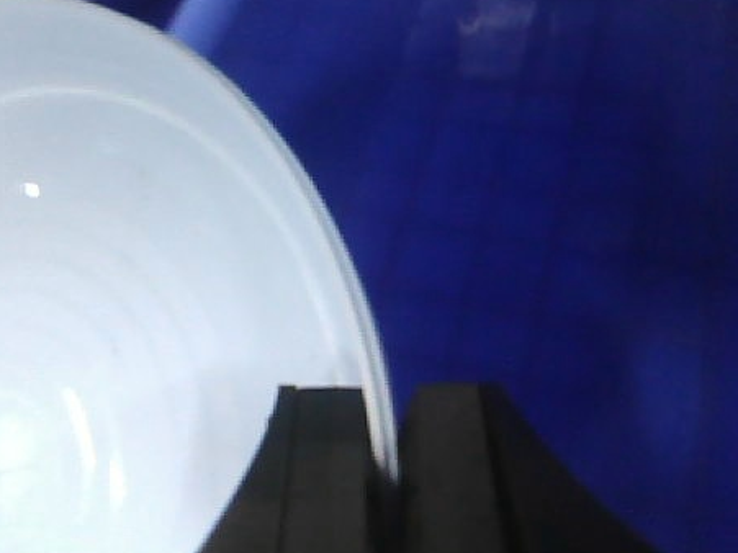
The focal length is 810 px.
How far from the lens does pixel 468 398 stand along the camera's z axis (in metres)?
0.110

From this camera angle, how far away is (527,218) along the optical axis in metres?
0.365

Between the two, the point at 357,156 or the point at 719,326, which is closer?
the point at 719,326

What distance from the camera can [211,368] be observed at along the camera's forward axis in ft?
0.485

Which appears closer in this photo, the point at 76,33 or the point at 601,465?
the point at 76,33

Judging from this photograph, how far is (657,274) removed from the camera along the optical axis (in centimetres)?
34.2

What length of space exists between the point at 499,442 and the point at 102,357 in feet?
0.290

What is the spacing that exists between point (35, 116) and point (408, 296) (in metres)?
0.222

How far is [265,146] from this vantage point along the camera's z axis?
125mm

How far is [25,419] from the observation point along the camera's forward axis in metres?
0.163

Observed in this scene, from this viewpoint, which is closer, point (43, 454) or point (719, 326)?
point (43, 454)

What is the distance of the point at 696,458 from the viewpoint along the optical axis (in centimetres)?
30.3

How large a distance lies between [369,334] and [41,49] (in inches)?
3.13

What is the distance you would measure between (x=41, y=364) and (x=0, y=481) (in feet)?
0.078

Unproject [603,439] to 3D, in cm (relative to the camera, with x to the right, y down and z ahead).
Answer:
(8.9, 6.2, 31.4)

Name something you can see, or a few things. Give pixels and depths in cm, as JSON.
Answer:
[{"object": "plate", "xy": [72, 334], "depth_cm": 16.0}]

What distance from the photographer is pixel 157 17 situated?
0.452 meters

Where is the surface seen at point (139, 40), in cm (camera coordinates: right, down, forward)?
(-3.8, -4.0, 13.5)
